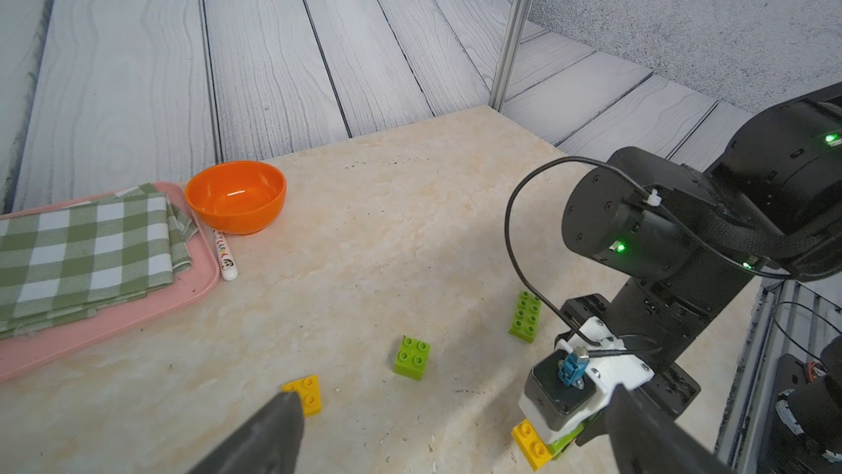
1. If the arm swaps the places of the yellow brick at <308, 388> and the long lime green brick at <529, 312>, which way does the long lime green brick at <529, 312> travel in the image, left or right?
Left.
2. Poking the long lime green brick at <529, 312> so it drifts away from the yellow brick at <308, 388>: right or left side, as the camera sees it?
Left.
